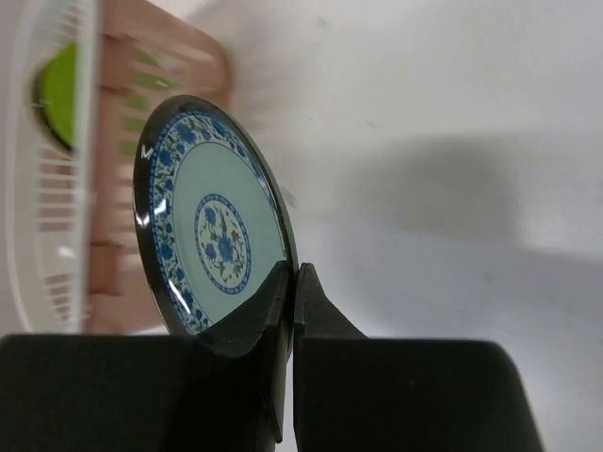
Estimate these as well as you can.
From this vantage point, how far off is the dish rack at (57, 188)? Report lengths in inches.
21.9
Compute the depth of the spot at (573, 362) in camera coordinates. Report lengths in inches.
8.4
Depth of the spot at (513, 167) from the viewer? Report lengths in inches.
9.3
